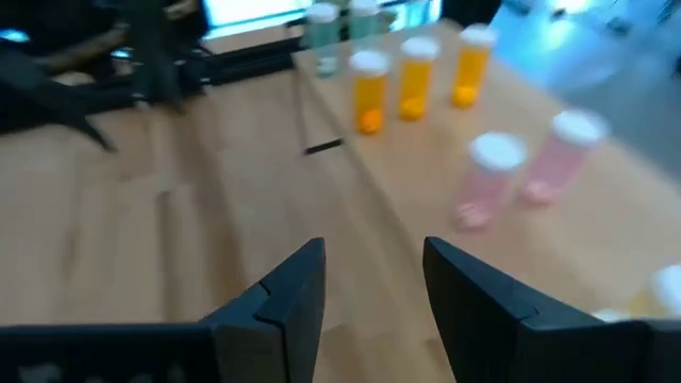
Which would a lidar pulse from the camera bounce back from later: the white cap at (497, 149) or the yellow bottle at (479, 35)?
the yellow bottle
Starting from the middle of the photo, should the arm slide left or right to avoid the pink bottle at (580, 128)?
left
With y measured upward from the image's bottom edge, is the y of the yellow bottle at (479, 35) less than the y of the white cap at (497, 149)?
no
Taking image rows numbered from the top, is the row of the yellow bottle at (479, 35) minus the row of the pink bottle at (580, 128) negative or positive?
negative
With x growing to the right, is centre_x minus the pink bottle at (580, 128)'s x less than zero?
yes
